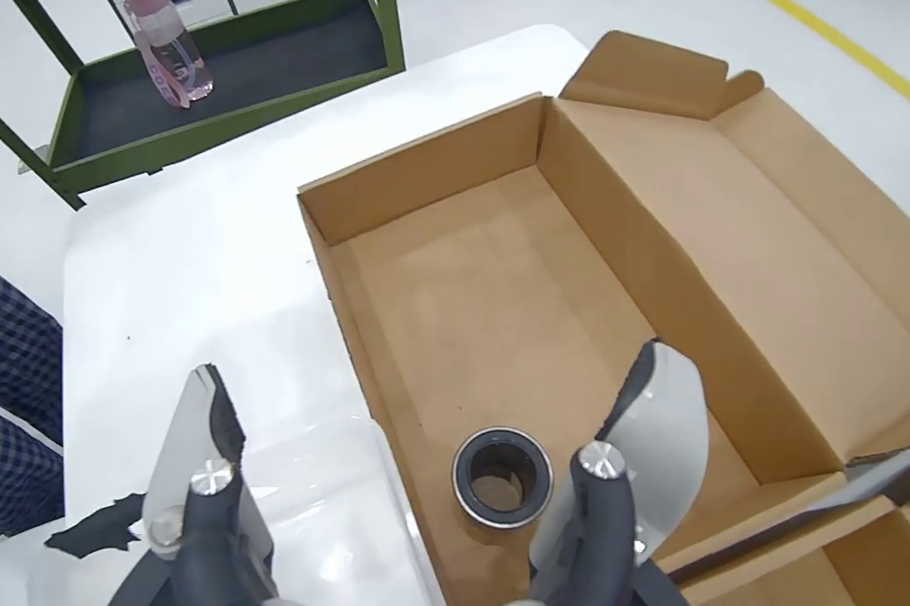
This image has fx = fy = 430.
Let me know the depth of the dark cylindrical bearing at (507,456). 0.234 metres
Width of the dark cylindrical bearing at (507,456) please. 0.050 metres
